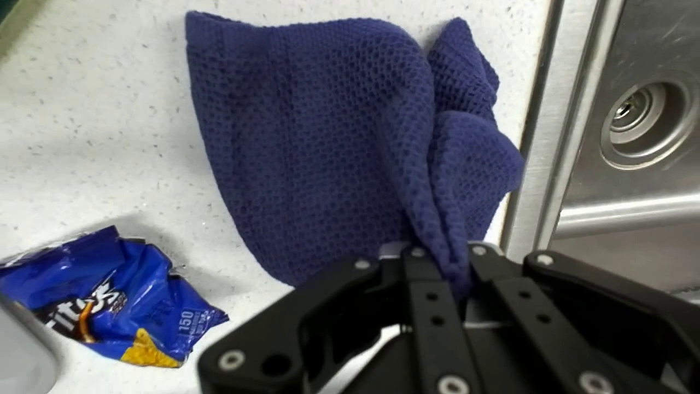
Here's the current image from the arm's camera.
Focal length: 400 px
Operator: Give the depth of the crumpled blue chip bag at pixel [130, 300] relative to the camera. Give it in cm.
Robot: Its depth is about 25.5 centimetres.
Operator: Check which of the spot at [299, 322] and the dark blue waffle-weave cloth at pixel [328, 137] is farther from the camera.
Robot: The dark blue waffle-weave cloth at pixel [328, 137] is farther.
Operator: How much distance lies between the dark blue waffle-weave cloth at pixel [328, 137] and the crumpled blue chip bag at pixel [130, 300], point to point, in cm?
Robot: Just about 17.6 centimetres.
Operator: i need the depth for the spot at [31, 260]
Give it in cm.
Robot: It's 23.5 centimetres away.
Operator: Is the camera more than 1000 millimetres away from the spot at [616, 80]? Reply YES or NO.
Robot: NO
